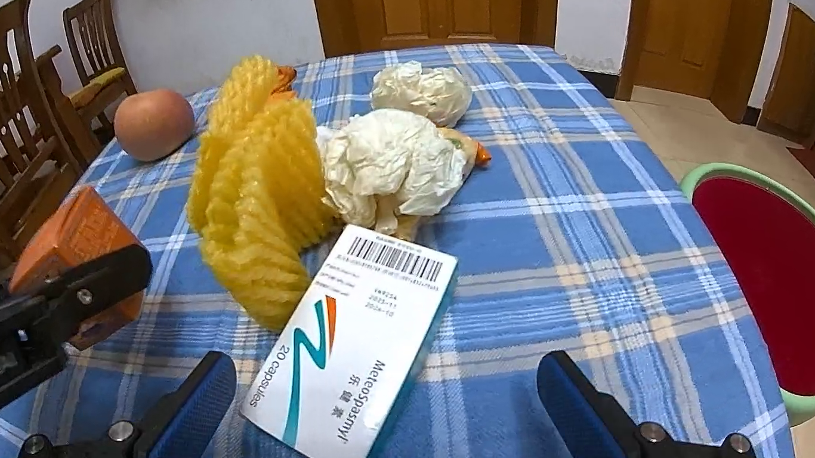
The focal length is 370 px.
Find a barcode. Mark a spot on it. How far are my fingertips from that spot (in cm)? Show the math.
Where the fingertips would meet: pixel (387, 351), depth ≈ 12.9 cm
Barcode: pixel (382, 253), depth ≈ 14.2 cm
Forward = object depth - fingertip depth = 14.2 - 12.9 = 1.3 cm
Right of the fingertips ≈ -0.2 cm
Down from the fingertips ≈ -3.5 cm
Distance = √(forward² + right² + down²) = √(1.3² + (-0.2)² + (-3.5)²) = 3.7 cm
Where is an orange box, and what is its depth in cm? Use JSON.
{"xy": [83, 229], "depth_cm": 10.7}
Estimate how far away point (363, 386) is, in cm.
11.5
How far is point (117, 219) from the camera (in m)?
0.127
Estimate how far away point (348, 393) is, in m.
0.114
